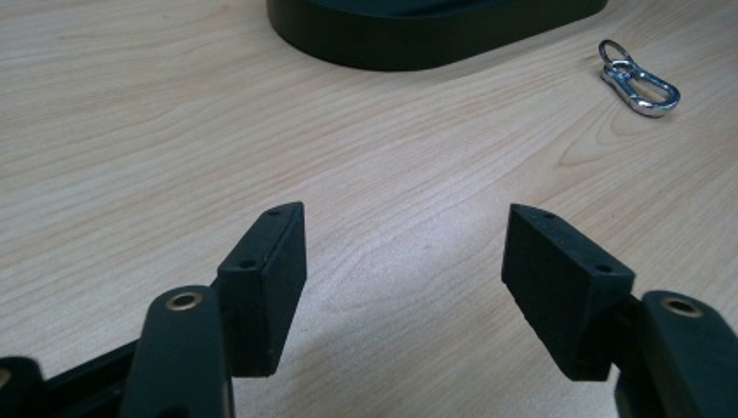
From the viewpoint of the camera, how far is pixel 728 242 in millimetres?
153

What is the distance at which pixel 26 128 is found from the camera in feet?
0.550

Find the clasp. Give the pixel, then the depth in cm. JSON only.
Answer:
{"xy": [639, 79], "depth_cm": 22.1}

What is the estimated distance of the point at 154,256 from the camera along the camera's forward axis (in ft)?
0.436

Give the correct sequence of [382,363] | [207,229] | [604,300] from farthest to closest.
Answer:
1. [207,229]
2. [382,363]
3. [604,300]

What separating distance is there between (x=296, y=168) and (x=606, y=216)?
134 mm

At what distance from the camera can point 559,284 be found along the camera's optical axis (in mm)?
76

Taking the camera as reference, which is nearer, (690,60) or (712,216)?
(712,216)

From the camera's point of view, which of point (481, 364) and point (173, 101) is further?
point (173, 101)

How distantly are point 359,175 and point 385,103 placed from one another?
0.177 feet

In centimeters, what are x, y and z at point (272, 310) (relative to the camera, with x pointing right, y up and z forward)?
(-1.8, -2.0, 7.3)

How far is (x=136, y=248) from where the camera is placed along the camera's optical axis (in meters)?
0.134

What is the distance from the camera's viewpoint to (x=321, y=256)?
137 millimetres

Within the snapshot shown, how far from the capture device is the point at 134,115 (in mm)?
178

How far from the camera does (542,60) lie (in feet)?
0.783

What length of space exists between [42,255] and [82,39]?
151 mm

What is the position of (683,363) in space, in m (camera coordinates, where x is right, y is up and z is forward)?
(0.043, -0.021, 0.051)

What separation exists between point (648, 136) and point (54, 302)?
267mm
